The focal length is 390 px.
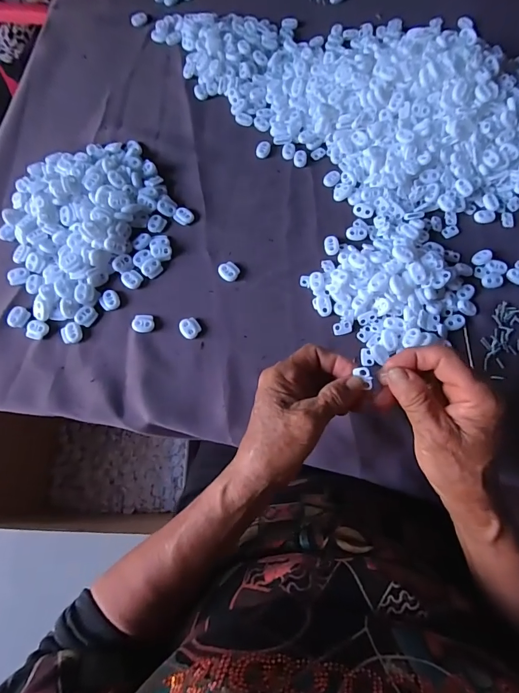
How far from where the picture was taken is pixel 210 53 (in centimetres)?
51.2

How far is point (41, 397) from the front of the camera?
38.2cm

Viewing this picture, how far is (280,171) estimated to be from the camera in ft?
1.538

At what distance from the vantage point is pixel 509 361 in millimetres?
391

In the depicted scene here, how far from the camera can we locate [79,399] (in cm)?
38.2

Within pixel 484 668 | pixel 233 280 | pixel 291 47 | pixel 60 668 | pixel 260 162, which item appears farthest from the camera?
pixel 291 47

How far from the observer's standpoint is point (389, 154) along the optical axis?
0.448m

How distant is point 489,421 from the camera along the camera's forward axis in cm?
25.5

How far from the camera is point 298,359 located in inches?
11.61

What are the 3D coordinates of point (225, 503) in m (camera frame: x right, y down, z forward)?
(-0.024, 0.108, 0.272)

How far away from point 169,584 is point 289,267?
310mm

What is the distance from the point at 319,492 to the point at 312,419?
0.429 feet

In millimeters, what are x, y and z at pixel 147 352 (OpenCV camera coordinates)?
(-113, 6, 396)

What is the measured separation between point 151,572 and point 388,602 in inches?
6.43

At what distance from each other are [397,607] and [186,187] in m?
0.448

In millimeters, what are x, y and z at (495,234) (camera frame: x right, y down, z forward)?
(265, -125, 440)

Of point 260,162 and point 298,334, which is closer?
point 298,334

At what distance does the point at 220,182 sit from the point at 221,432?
291mm

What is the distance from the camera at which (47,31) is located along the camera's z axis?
1.803ft

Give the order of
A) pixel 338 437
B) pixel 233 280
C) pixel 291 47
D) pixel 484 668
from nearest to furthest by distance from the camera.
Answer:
pixel 484 668 → pixel 338 437 → pixel 233 280 → pixel 291 47

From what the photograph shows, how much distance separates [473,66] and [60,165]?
0.482m

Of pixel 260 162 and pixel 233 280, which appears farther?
pixel 260 162
